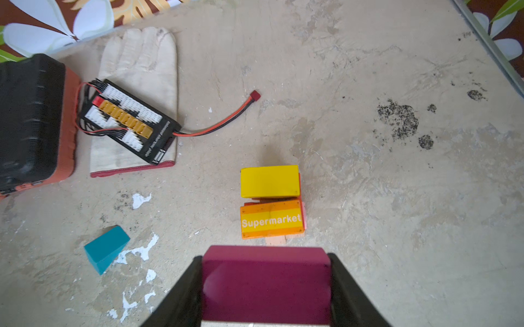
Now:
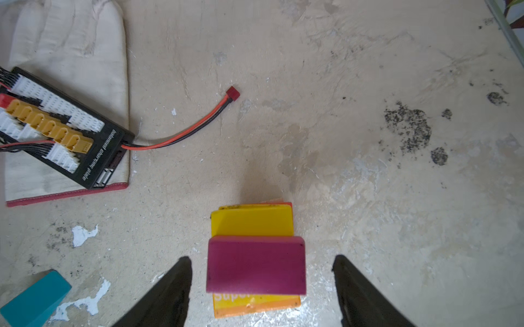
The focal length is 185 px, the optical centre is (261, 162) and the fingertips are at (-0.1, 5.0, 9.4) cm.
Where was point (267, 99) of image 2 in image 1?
[282, 99]
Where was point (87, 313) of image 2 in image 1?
[140, 258]
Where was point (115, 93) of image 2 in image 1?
[168, 97]
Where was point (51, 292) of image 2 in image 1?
[115, 240]
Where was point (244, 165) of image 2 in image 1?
[263, 149]
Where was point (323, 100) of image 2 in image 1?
[327, 99]
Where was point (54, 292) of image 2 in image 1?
[117, 241]
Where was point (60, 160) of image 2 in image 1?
[130, 142]
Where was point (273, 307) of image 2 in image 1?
[284, 232]
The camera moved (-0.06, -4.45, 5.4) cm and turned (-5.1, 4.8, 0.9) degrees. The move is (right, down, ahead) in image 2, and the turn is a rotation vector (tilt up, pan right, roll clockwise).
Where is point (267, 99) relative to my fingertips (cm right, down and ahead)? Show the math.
Same point in image 1: (282, 99)
Lens distortion: small, but non-square pixels can throw off triangulation
Depth ≈ 22.2 cm
Right of the camera ≈ 0.8 cm
Down from the camera ≈ -7.0 cm
From the fingertips = (right, down, depth) − fingertips = (0.8, -7.0, 22.2) − (-0.1, 5.0, 9.4) = (0.9, -12.0, 12.8) cm
Would the fingertips close on that exact spot? no
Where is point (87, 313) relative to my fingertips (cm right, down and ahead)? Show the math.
Same point in image 1: (140, 258)
Lens distortion: small
With the camera's turn undone = (140, 258) rotated by (5.1, -4.8, -0.9) degrees = (124, 245)
Disparity in y = 245 − 313 = -68 px
Pixels from centre = 245 − 162 = 83 px
Depth = (focal length × move down − pixels from centre × move ahead) ÷ disparity = (185 × (-4.45) − 83 × 5.4) ÷ (-68) = (-823.25 − 448.2) ÷ (-68) = -1271.45 ÷ (-68) = 18.7 cm
Right of the camera ≈ -17.7 cm
Down from the camera ≈ 14.3 cm
From the fingertips = (right, down, depth) − fingertips = (-17.7, 14.3, 18.7) − (-0.1, 5.0, 9.4) = (-17.6, 9.3, 9.3) cm
Would the fingertips close on that exact spot? no
